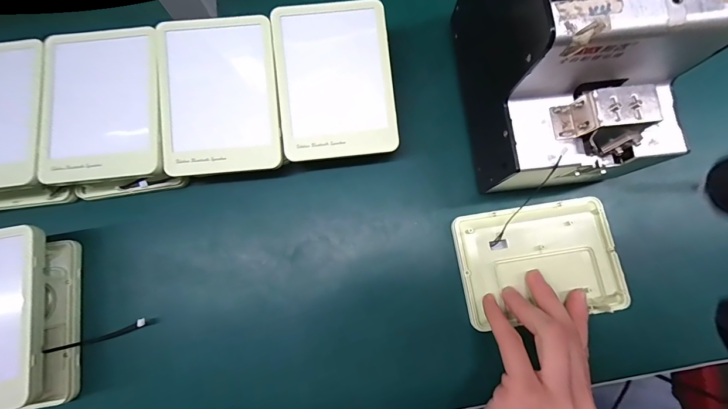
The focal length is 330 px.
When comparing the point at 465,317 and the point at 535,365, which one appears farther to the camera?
the point at 465,317

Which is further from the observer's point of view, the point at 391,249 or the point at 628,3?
the point at 391,249

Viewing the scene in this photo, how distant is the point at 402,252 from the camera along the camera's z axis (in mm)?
305

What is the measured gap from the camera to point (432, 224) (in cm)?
30.4

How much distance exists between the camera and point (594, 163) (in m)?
0.239

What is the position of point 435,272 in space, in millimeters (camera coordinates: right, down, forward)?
(65, 62, 299)

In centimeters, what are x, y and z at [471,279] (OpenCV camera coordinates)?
(9.4, 6.6, 28.5)

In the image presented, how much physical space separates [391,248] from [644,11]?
23.1 centimetres

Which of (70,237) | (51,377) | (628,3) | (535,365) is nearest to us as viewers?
(628,3)

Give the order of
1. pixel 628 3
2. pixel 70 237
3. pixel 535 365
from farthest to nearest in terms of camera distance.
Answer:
pixel 70 237 → pixel 535 365 → pixel 628 3

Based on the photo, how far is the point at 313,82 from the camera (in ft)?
0.953

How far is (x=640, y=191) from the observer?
0.997ft

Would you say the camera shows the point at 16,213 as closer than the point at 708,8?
No

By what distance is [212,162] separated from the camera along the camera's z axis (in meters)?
0.279

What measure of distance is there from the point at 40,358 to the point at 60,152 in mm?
161

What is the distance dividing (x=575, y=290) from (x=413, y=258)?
0.135 metres

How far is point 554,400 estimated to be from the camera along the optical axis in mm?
206

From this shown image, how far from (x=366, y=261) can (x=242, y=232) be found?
0.117 meters

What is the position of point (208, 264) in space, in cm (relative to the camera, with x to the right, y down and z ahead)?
(-14.0, 5.4, 29.4)

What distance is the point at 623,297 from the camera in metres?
0.280

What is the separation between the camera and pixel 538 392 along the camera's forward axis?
20.9 cm

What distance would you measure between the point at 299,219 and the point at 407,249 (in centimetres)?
10.4

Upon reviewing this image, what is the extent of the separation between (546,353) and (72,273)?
0.387m
